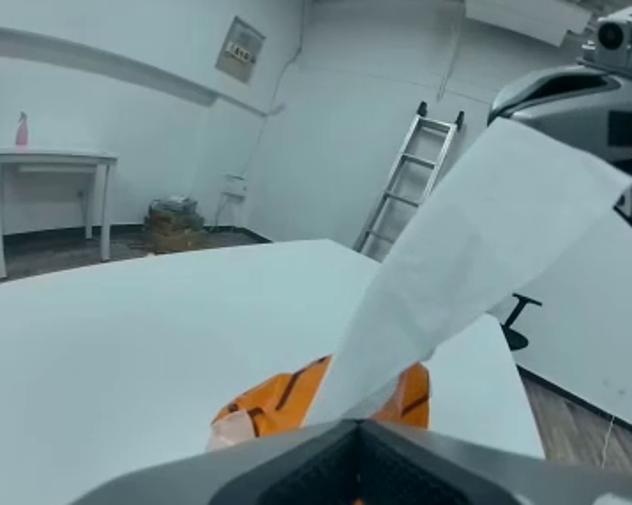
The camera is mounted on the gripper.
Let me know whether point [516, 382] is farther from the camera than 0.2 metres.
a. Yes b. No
a
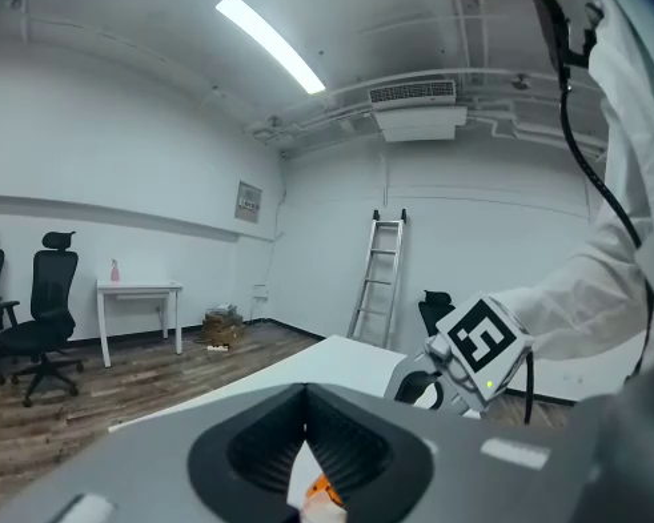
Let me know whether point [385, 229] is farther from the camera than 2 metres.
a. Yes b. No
a
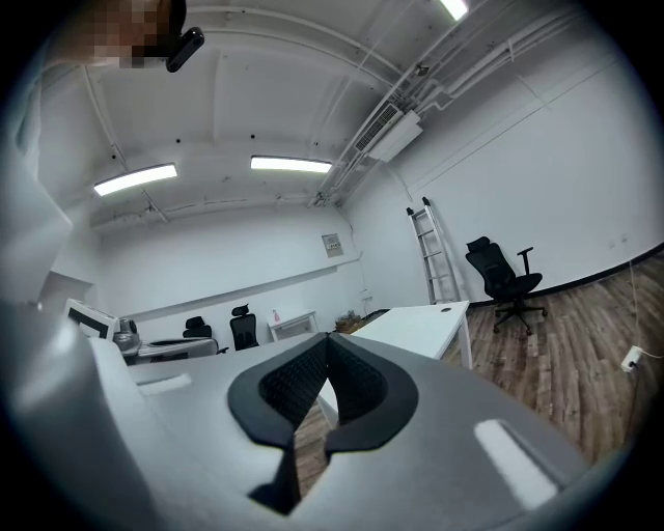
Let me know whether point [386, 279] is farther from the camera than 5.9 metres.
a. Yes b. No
b
